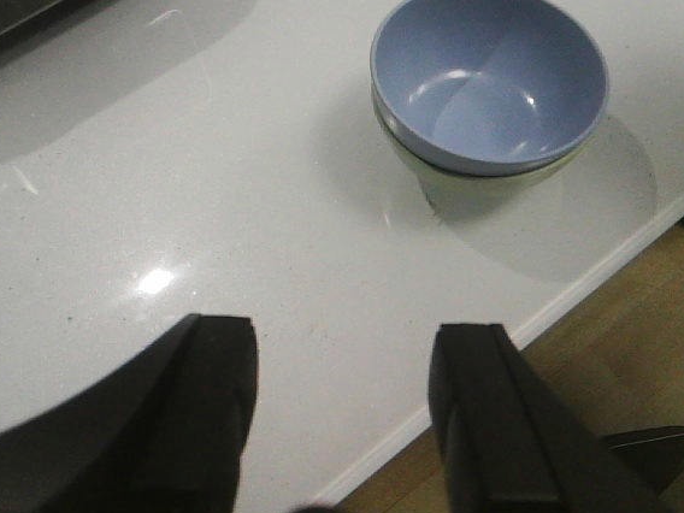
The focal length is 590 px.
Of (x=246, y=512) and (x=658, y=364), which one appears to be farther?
(x=658, y=364)

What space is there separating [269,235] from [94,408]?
30.0cm

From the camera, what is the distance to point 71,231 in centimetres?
39.7

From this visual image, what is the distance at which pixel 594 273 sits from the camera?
0.35 meters

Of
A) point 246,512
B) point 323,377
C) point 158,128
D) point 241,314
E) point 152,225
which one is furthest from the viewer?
point 158,128

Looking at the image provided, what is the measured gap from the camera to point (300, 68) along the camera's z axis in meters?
0.44

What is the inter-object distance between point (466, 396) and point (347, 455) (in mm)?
243

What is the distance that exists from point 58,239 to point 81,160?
62 millimetres

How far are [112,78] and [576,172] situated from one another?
0.34 metres

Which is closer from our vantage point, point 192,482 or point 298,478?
point 192,482

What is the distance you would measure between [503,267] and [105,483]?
306mm

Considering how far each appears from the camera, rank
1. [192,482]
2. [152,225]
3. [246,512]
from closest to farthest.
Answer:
[192,482], [246,512], [152,225]

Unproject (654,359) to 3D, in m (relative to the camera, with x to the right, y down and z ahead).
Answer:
(0.524, 0.172, 1.003)

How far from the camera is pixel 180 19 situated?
1.548 ft

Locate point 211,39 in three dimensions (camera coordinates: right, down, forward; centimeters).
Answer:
(-10.3, -17.1, 45.9)

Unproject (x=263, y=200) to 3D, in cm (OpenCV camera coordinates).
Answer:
(-5.2, -3.7, 39.1)

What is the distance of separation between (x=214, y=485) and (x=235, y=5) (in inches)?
18.12

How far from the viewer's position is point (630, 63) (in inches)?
15.90

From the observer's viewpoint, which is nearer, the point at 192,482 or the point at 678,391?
the point at 192,482

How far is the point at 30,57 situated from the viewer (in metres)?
0.47

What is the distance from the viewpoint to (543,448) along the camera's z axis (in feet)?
0.27

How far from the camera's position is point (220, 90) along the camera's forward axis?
435mm

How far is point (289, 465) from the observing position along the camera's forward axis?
1.055ft
